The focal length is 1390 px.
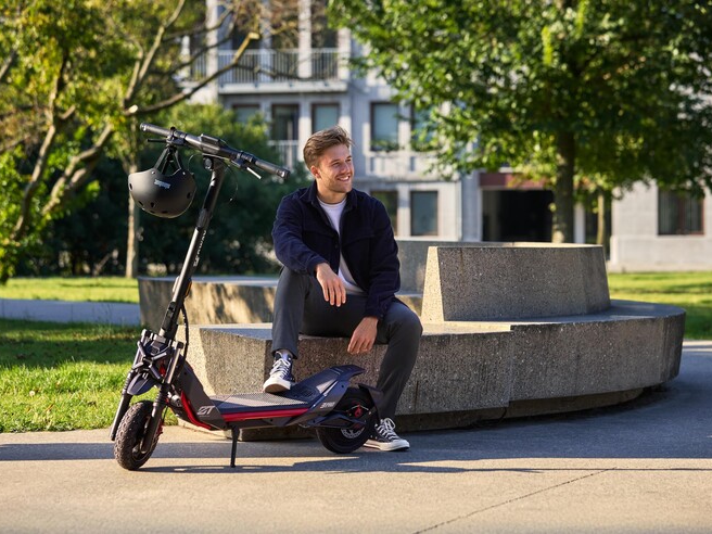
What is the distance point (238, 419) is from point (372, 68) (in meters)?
21.7

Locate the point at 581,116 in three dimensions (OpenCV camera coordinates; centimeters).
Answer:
(394, -263, 2425)

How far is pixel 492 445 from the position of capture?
734cm

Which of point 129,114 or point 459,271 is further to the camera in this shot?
point 129,114

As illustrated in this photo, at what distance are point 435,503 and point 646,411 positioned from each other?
3.58 m

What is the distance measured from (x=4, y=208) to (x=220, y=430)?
686 inches

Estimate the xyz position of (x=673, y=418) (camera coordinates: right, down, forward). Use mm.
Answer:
(1964, 937, 8580)

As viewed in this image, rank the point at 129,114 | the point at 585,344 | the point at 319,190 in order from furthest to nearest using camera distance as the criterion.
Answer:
the point at 129,114
the point at 585,344
the point at 319,190

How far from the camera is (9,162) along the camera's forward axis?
23518mm

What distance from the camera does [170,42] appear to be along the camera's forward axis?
31.0 metres

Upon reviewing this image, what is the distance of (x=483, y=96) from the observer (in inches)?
975

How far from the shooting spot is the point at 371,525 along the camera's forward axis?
17.2 feet

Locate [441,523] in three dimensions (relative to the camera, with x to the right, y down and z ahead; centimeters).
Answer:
(33, 98, 532)

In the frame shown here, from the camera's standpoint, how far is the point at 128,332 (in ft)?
47.3

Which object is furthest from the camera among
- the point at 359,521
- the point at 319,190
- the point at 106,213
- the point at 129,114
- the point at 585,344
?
the point at 106,213

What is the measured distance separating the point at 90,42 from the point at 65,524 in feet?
53.6

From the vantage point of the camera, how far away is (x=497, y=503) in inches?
225

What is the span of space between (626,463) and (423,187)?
43.7 metres

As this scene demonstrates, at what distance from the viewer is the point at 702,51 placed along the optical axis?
23.8 m

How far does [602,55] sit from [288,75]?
845 centimetres

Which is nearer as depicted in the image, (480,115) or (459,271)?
(459,271)

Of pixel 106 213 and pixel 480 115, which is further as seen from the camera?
pixel 106 213

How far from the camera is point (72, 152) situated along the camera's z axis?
2452cm
